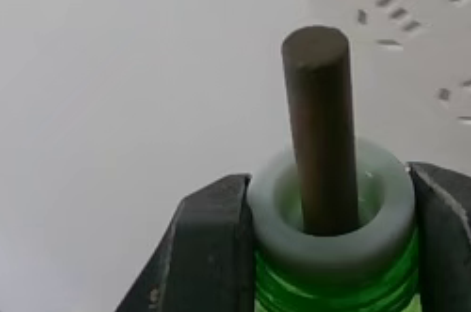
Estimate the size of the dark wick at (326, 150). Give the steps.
True span: about 2.5 cm
Edge pixels: (312, 27), (337, 233)
Span in pixels = sqrt((337 - 312)^2 + (233 - 27)^2) = 208 px
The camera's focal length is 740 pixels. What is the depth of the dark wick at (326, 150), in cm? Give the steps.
Depth = focal length * true span / span in pixels = 740 * 2.5 / 208 = 8.9 cm
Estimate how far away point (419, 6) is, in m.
0.22
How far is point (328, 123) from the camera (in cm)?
8.3
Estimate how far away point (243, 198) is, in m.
0.09
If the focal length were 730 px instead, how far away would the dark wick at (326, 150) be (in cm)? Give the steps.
Depth = focal length * true span / span in pixels = 730 * 2.5 / 208 = 8.8 cm
